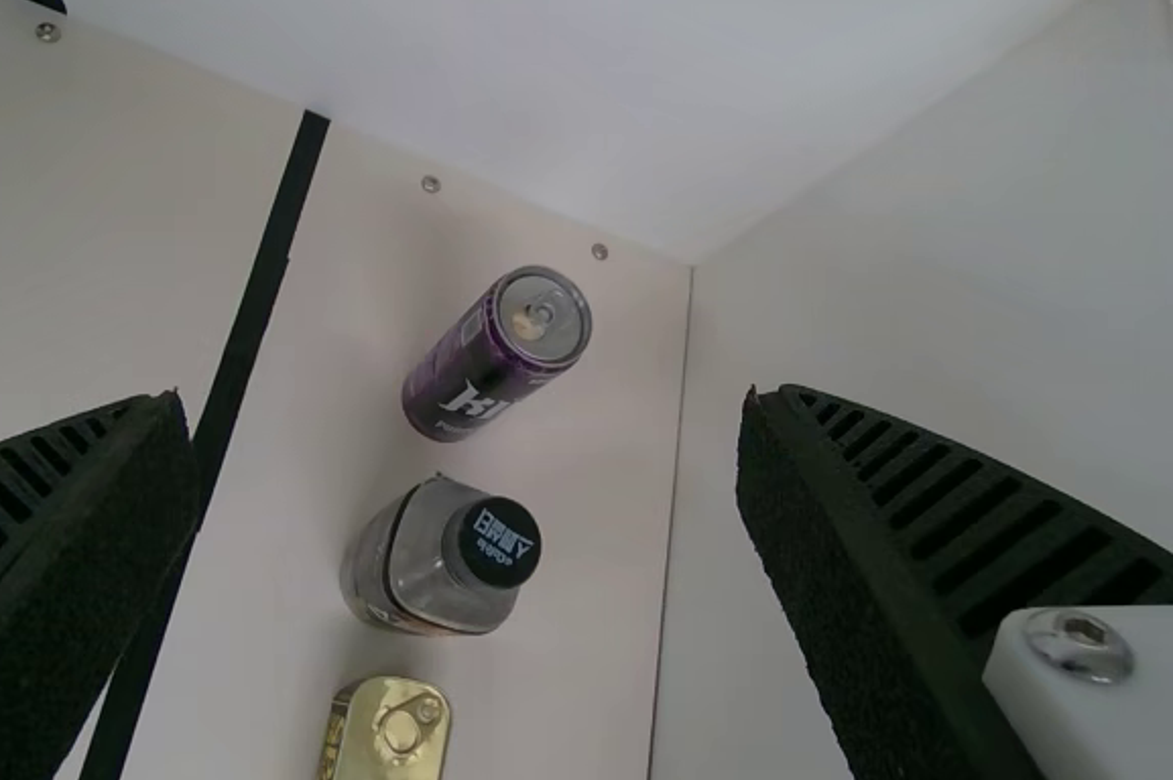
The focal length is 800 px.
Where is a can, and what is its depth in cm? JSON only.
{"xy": [492, 358], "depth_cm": 39.5}
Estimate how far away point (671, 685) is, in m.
0.51
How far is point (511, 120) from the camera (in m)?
0.54
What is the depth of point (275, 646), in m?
0.43
